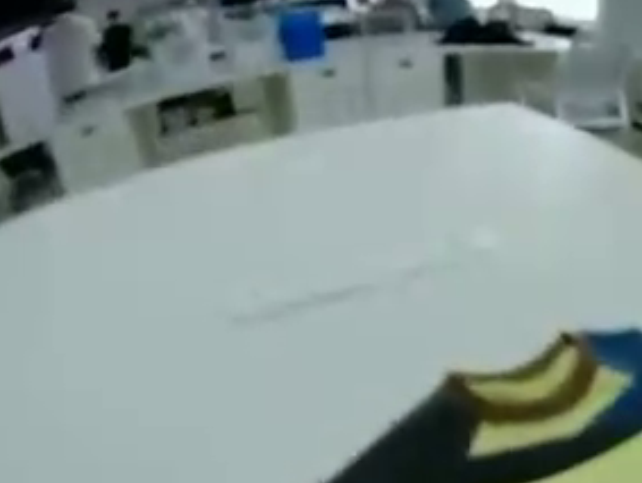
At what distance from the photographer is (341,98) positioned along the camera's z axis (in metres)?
2.275

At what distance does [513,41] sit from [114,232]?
8.245ft

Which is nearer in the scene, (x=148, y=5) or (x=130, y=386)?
(x=130, y=386)

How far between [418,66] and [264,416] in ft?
7.554

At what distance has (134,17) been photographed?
5.520 metres

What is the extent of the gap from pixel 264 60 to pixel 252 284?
2021 mm

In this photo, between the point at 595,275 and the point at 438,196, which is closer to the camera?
the point at 595,275

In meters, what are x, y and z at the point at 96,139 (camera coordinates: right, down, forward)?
(-1.021, -0.501, 2.011)

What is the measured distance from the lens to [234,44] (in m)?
2.209

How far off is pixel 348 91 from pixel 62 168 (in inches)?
54.38

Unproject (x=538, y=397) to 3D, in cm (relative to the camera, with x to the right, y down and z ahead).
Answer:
(15.8, 11.0, 31.2)

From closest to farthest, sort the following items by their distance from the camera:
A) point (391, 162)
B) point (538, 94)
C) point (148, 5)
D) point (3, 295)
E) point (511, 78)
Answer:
point (3, 295), point (391, 162), point (538, 94), point (511, 78), point (148, 5)

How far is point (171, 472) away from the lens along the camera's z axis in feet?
1.009

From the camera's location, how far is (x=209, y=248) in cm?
60.4

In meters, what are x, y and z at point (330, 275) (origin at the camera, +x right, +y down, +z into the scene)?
(0.009, 0.035, 0.503)

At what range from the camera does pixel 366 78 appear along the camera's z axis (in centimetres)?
227.2

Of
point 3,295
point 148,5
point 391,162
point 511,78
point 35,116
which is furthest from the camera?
point 148,5

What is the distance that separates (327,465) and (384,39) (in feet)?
9.902

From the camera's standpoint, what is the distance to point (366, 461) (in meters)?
0.290

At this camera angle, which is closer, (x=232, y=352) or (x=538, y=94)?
(x=232, y=352)

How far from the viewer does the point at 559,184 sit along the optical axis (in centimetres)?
65.5

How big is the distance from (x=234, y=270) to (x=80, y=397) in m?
0.222

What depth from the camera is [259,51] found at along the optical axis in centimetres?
225.1
